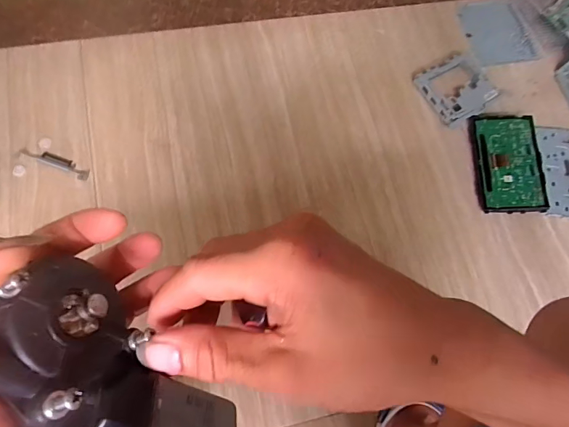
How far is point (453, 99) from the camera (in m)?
0.802
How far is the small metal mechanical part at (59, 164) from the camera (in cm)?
73.9
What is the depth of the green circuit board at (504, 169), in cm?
76.6
